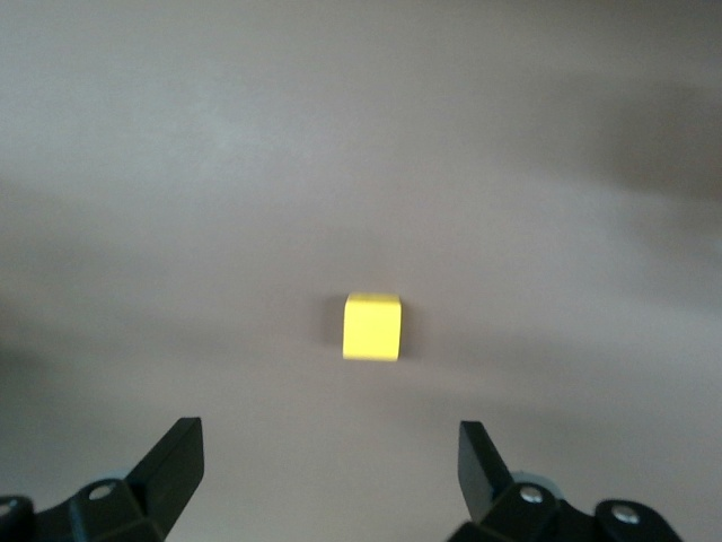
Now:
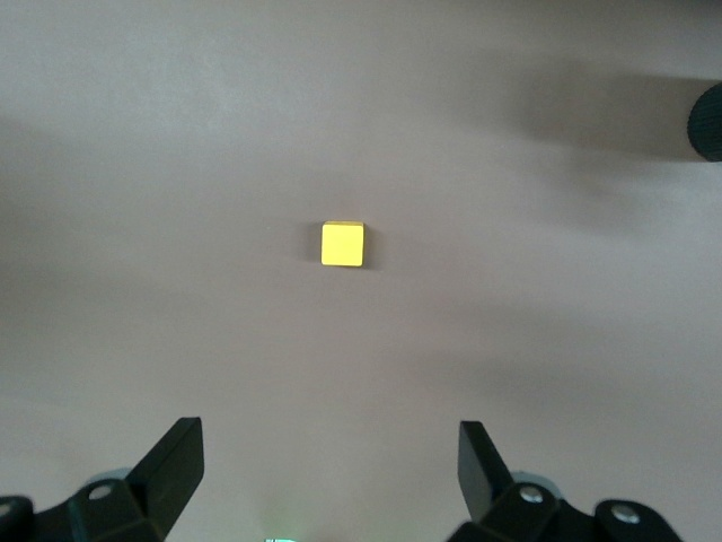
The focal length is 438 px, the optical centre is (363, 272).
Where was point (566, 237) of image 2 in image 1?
[672, 318]
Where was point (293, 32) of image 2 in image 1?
[312, 51]
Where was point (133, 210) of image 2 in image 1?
[101, 273]
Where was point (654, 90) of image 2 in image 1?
out of view
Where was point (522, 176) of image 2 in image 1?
[612, 237]
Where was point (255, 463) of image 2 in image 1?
out of view
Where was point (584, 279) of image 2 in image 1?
[698, 375]
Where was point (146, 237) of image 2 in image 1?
[116, 308]
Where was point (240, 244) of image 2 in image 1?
[236, 319]
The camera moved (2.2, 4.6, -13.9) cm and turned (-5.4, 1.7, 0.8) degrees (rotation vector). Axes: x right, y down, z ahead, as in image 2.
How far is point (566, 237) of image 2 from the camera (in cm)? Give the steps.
Same point in image 1: (672, 318)
Lens distortion: small
Without the rotation = (672, 318) rotated by (5.4, -1.7, -0.8) degrees = (652, 272)
Parallax in x = 652 - 566 = 86 px
Pixels from centre = 652 - 363 = 289 px
Depth = (focal length * move right - pixels from centre * move ahead) / parallax = (438 * 2.2 - 289 * (-13.9)) / 86 = (963.6 - (-4017.1)) / 86 = 4980.7 / 86 = 57.9 cm
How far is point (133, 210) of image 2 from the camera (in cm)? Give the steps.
Same point in image 1: (101, 273)
Lens distortion: small
Without the rotation = (101, 273) rotated by (5.4, -1.7, -0.8) degrees = (82, 235)
Parallax in x = 82 - 133 = -51 px
Pixels from centre = 82 - 363 = -281 px
Depth = (focal length * move right - pixels from centre * move ahead) / parallax = (438 * 2.2 - (-281) * (-13.9)) / (-51) = (963.6 - 3905.9) / (-51) = -2942.3 / (-51) = 57.7 cm
